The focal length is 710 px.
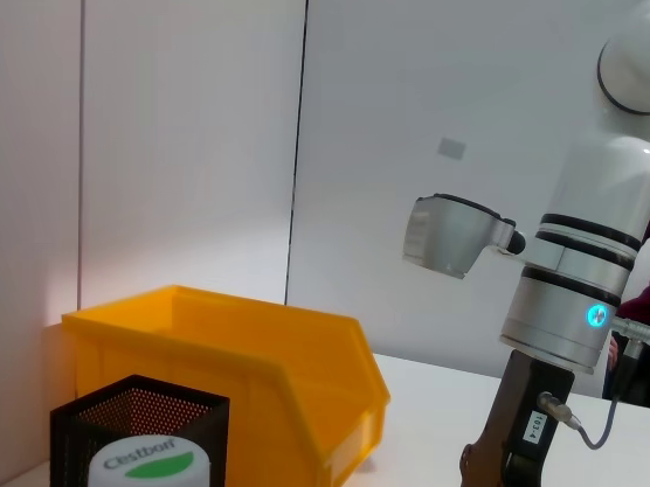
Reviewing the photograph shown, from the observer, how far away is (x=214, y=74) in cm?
70.7

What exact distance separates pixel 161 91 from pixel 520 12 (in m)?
0.43

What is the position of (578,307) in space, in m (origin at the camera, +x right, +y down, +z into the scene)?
(0.143, 0.037, 0.407)

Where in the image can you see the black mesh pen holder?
(69, 473)

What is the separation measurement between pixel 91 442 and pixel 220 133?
0.42 meters

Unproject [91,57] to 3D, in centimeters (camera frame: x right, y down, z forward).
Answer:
(-17.6, -14.0, 54.1)

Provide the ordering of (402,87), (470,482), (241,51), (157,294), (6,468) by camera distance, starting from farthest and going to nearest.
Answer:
(402,87) > (241,51) > (157,294) > (6,468) > (470,482)

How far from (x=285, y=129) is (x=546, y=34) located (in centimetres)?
31.7

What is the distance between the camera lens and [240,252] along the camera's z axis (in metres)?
0.81

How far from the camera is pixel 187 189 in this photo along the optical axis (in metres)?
0.69

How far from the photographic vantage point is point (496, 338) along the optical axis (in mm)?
860

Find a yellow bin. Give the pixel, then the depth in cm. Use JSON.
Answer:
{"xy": [253, 385], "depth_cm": 46.6}

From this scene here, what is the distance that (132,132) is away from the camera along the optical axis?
1.960 ft

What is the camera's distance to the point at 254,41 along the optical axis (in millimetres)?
778

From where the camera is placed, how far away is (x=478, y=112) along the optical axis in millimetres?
842

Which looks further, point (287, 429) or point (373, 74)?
point (373, 74)

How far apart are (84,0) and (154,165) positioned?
0.498ft

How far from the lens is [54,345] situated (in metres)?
0.54

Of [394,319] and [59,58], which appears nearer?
[59,58]
